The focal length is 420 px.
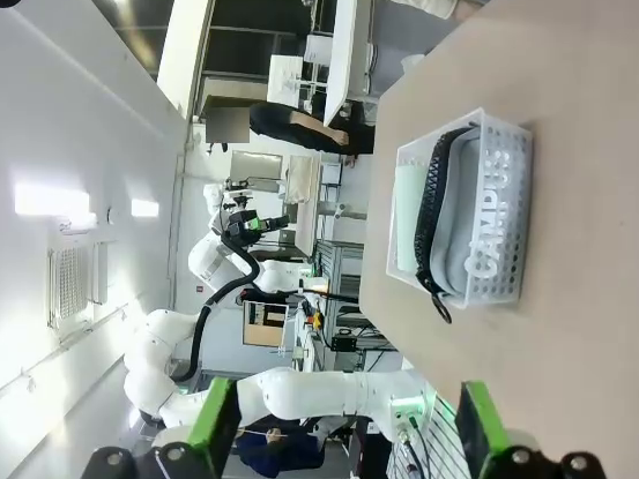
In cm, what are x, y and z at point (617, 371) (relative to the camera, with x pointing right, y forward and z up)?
(25.7, 28.6, -10.9)

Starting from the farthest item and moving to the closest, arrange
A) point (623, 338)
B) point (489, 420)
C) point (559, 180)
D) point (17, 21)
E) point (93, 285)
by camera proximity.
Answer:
1. point (93, 285)
2. point (17, 21)
3. point (559, 180)
4. point (623, 338)
5. point (489, 420)

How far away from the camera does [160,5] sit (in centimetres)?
446.8

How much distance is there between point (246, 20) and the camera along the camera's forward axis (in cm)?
484.4

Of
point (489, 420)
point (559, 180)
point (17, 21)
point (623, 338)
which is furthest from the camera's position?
point (17, 21)

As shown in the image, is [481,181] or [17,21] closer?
[481,181]

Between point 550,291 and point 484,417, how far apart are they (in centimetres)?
37.5

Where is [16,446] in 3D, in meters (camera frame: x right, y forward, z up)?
(-2.154, 2.173, -1.433)

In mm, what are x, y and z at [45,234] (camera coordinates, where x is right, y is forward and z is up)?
(-2125, 2806, 63)

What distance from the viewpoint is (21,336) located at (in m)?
2.481

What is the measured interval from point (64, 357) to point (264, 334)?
1879mm

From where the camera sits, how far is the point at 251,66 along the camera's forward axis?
499.7cm

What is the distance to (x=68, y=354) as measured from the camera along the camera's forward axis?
3.044 m

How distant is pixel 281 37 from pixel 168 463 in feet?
18.033

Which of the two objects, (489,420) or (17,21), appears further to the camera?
(17,21)

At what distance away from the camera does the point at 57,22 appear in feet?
8.551

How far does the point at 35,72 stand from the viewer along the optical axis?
8.131 ft

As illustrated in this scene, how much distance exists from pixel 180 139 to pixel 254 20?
1.856 metres

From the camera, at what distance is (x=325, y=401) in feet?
2.906

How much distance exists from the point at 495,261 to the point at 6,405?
3.107 m

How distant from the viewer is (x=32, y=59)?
2424 mm

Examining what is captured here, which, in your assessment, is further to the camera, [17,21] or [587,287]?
[17,21]

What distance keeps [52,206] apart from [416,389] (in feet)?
10.286
